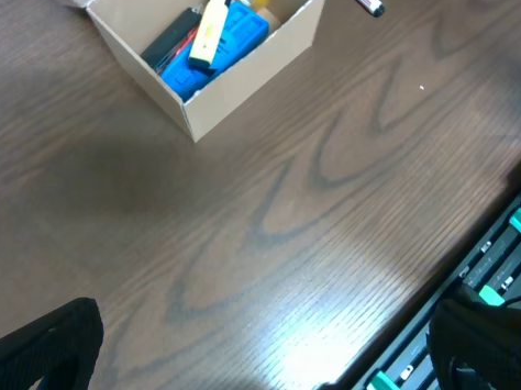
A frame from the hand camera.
Could you tell me the side and height adjustment to line the gripper up with the marker at column 201, row 55? Answer in cm. I'd say 6.5 cm left and 3.6 cm up.
Must the end effector translate rightward to align with the blue block? No
If we only count the gripper's forward direction, how far is the marker at column 201, row 55 from the fingertips? Answer in cm. Roughly 33.7 cm ahead of the tips.
Determine if the end effector, advanced 10 cm along its pointing direction, would still be short of the box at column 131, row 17. Yes
Give the horizontal offset in the image from the fingertips to the box. Answer in cm. 13.9 cm left, approximately.
Distance from the jaw tips to the blue block along the approach axis? Answer in cm. Approximately 38.6 cm.
